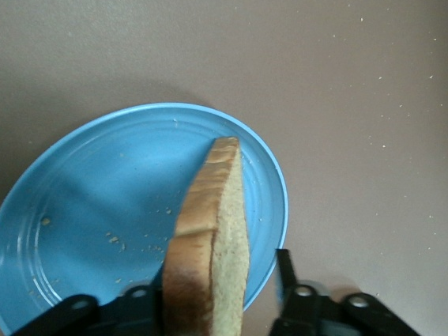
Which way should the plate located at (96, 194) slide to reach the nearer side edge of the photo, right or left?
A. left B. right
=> A.
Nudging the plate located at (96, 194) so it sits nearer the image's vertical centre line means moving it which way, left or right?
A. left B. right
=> B.
